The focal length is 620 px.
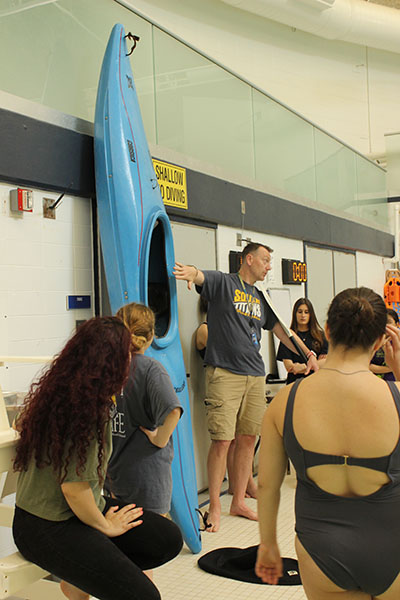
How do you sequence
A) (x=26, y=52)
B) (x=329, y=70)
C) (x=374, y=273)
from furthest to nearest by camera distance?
(x=329, y=70) → (x=374, y=273) → (x=26, y=52)

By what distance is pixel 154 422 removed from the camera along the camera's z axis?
8.00ft

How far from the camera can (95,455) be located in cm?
183

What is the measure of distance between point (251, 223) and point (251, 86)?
1.26 metres

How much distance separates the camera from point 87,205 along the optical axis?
136 inches

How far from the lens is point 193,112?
453 cm

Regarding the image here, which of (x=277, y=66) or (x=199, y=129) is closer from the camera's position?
(x=199, y=129)

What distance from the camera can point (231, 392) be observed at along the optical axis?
3924 mm

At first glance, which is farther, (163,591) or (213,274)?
(213,274)

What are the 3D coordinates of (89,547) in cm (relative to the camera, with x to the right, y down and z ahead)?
(-33, 73, 184)

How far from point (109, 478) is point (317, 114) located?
9675mm

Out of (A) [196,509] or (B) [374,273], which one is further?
(B) [374,273]

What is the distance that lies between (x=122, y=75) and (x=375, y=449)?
2724mm

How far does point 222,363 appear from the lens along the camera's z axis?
155 inches

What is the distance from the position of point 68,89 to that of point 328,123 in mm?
8563

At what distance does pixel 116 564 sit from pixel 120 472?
0.63 m

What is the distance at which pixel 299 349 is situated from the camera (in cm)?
432

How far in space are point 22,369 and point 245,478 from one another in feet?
5.65

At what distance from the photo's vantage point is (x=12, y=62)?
119 inches

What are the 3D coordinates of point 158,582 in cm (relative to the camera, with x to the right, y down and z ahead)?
(-20, 136, 302)

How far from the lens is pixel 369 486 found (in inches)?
58.6

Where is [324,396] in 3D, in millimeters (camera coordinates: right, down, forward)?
(306, 237, 1536)

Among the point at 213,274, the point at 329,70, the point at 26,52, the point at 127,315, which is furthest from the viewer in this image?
the point at 329,70
